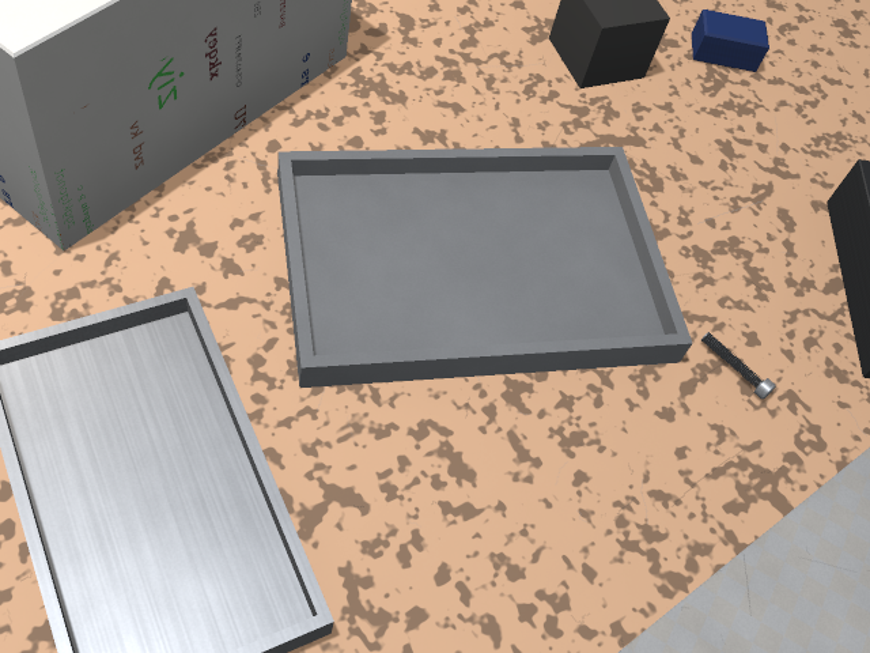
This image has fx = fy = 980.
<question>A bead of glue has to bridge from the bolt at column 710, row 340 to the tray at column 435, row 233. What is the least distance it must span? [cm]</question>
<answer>approximately 1 centimeter</answer>
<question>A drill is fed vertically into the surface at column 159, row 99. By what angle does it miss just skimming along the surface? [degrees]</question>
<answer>approximately 0°</answer>
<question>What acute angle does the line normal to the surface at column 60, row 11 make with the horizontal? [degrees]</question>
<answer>approximately 90°</answer>
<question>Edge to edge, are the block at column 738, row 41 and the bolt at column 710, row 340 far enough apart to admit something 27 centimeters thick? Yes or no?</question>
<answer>no</answer>
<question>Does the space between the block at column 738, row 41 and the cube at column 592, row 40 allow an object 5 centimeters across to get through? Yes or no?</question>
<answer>no</answer>
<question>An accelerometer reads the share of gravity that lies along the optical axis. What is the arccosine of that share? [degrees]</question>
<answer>approximately 35°</answer>
